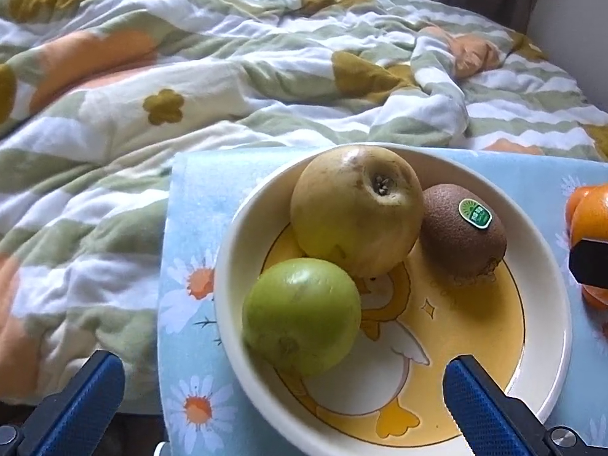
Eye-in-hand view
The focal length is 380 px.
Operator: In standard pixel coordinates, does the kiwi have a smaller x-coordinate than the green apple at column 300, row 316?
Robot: No
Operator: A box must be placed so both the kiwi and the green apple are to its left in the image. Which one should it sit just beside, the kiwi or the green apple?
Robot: The kiwi
